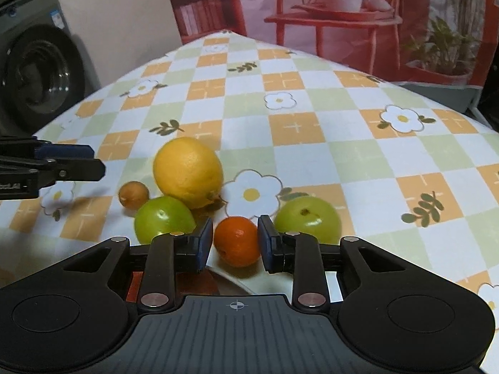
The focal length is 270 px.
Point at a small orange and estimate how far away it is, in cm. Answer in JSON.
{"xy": [238, 242], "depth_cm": 16.8}
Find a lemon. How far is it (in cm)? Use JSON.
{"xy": [188, 173], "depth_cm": 20.1}
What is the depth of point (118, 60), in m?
1.173
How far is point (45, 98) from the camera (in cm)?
104.7
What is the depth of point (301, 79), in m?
0.367
